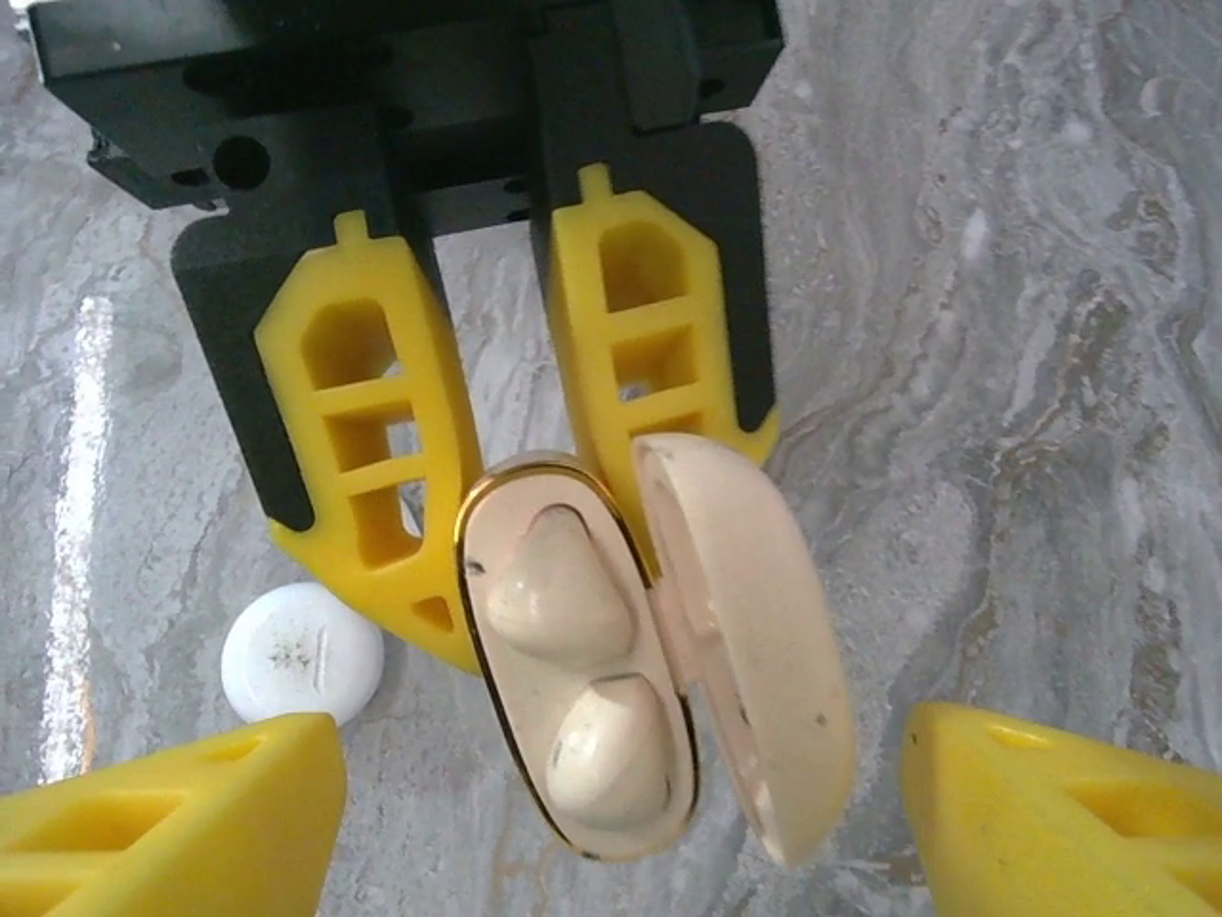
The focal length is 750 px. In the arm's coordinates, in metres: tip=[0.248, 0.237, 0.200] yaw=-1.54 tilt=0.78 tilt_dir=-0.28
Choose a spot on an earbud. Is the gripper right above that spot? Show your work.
Earbud: at (608, 765)
Spot straight below the gripper: (622, 741)
Gap right in the picture ≈ -0.005 m
Gap up in the picture ≈ -0.002 m
Picture right, in the arm's axes = (cos(yaw), sin(yaw)) = (cos(-1.54), sin(-1.54)) = (0.031, -1.000)
Picture up, in the arm's axes = (-sin(yaw), cos(yaw)) = (1.000, 0.031)
Move = gap right × picture right + gap up × picture up = -0.005 × (0.031, -1.000) + (-0.002) × (1.000, 0.031) = (-0.002, 0.005) m
Goal = tip + move = (0.248, 0.237) + (-0.002, 0.005) = (0.246, 0.242) m
Length of the move = √((-0.002)² + 0.005²) = 0.005 m
Lined up (within 0.02 m)? 0.005 < 0.02, so yes
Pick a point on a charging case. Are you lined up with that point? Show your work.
Charging case: at (596, 644)
Spot straight below the gripper: (622, 741)
Gap right in the picture ≈ -0.007 m
Gap up in the picture ≈ 0.011 m
Picture right, in the arm's axes = (cos(yaw), sin(yaw)) = (cos(-1.54), sin(-1.54)) = (0.031, -1.000)
Picture up, in the arm's axes = (-sin(yaw), cos(yaw)) = (1.000, 0.031)
Move = gap right × picture right + gap up × picture up = -0.007 × (0.031, -1.000) + 0.011 × (1.000, 0.031) = (0.011, 0.007) m
Goal = tip + move = (0.248, 0.237) + (0.011, 0.007) = (0.259, 0.244) m
Length of the move = √(0.011² + 0.007²) = 0.013 m
Lined up (within 0.02 m)? 0.013 < 0.02, so yes
